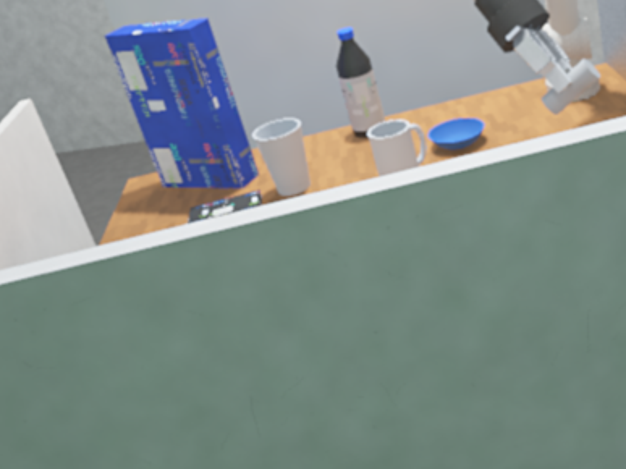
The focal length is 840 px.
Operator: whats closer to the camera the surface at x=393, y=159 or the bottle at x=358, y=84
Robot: the surface at x=393, y=159
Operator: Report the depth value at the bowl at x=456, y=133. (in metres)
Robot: around 1.51m
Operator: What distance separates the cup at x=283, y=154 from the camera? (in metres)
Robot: around 1.43m
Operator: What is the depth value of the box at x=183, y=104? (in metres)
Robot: around 1.52m
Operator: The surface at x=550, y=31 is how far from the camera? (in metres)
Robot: around 1.48m
